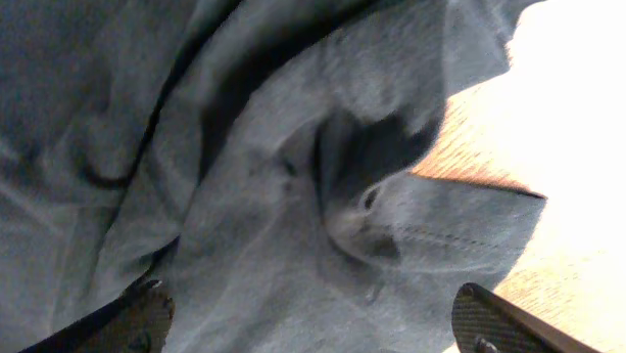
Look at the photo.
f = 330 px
- Checking: how far is pixel <567, 180> from my camera right now?
- 11.6 cm
- Estimate the camera's range to pixel <170, 178>.
- 11.2 cm
- Checking: how far is pixel <526, 98> from my camera right now?
- 10.8 cm
- Can you tell how far pixel <545, 214> is from the camera?
- 12.2 cm
- I need to know which of pixel <556, 134> and pixel <6, 130> is farther from the camera.
- pixel <6, 130>
- Any idea how far pixel <526, 98> is from pixel <82, 91>?
- 16.1 cm
- Are the camera and pixel <82, 91> separated by more than 30 cm? (Y/N)
- N
